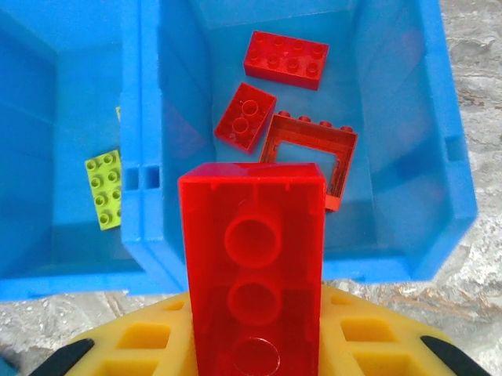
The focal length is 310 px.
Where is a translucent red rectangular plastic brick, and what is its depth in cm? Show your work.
Pixel: (253, 215)
Edge pixels: (187, 269), (320, 269)
Size in the image = 320 - 187 = 133 px
Physical size ≈ 2.7 cm
Depth = focal length * physical size / size in the image = 310 * 2.7 / 133 = 6.3 cm
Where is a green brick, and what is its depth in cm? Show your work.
Pixel: (103, 168)
Edge pixels: (100, 155), (117, 226)
Size in the image = sqrt((117 - 100)^2 + (226 - 155)^2) = 73 px
Physical size ≈ 6.3 cm
Depth = focal length * physical size / size in the image = 310 * 6.3 / 73 = 26.8 cm
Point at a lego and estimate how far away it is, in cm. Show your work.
Pixel: (281, 59)
Edge pixels: (247, 51), (323, 67)
Size in the image = sqrt((323 - 247)^2 + (67 - 51)^2) = 78 px
Physical size ≈ 6.3 cm
Depth = focal length * physical size / size in the image = 310 * 6.3 / 78 = 25.0 cm
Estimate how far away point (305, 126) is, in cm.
22.8
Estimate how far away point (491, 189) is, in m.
0.234
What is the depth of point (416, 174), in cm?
16.8
